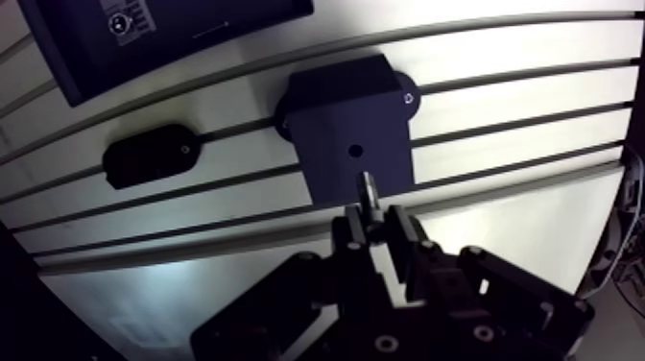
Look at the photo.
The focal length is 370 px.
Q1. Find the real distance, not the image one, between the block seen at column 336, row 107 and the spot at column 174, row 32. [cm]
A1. About 13.7 centimetres.

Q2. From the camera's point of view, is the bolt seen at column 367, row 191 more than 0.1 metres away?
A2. Yes.

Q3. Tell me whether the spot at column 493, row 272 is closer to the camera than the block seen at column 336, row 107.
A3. Yes.

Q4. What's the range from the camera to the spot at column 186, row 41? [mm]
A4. About 249 millimetres.

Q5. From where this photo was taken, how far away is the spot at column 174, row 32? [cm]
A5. About 24.5 centimetres.

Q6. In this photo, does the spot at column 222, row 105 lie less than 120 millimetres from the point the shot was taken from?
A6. No.

